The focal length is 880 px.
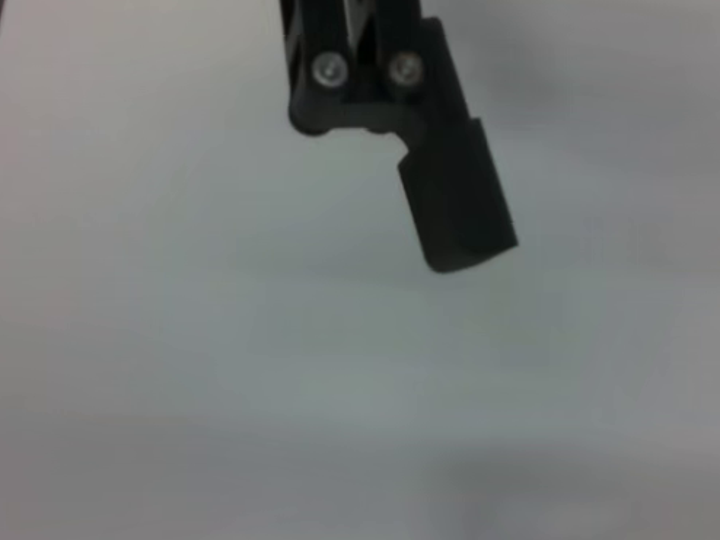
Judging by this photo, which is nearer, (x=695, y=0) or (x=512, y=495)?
(x=512, y=495)

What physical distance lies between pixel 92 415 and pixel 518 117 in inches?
5.12

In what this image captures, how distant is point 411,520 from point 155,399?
6.7 cm

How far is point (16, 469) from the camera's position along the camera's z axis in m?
0.208

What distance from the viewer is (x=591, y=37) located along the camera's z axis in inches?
9.40

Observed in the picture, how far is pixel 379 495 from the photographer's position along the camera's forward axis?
205 millimetres

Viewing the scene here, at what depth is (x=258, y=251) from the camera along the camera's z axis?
223mm

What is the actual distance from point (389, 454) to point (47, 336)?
8.7 centimetres

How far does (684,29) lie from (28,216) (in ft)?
0.584

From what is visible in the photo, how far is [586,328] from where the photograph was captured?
0.706ft

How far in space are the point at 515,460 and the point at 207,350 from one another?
78 mm

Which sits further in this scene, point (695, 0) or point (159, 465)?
point (695, 0)

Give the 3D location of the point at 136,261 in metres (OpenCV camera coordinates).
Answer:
(-0.055, -0.002, 0.222)

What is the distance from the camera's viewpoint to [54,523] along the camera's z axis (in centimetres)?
20.5

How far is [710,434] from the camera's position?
0.207 m

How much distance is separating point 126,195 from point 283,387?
0.209 feet

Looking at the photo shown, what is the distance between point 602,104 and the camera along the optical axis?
23.3cm

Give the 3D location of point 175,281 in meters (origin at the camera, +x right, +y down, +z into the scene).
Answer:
(-0.045, 0.003, 0.221)

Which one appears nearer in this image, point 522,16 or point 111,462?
point 111,462

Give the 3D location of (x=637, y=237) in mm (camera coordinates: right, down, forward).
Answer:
(71, -8, 222)

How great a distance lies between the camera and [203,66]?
9.35 inches
